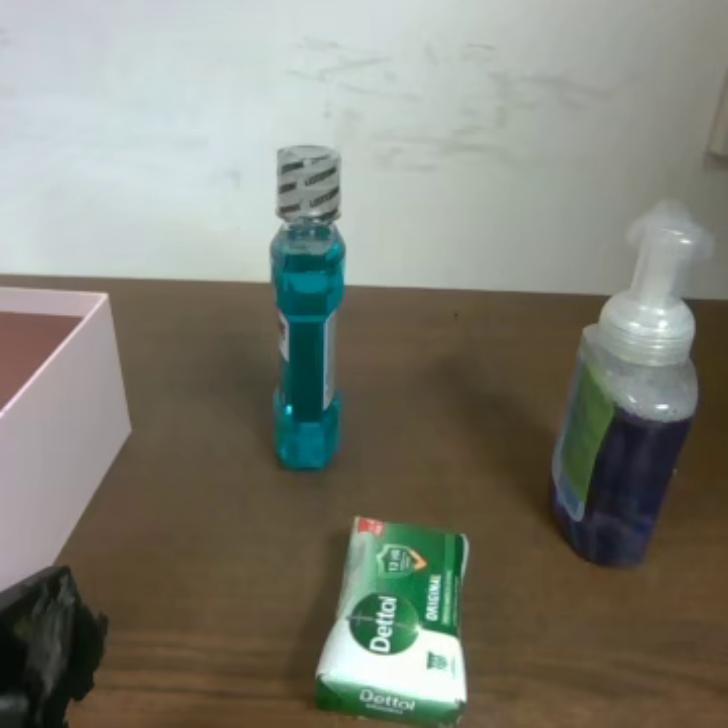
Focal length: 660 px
- Vertically in the image, from the bottle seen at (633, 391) to the green soap pack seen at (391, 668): up or down?
A) up
B) down
- B
- Is the robot hand farther right than the bottle?
A) Yes
B) No
- B
- To get the green soap pack over to the bottle, would it have to go right or left in the image?
A) right
B) left
- A
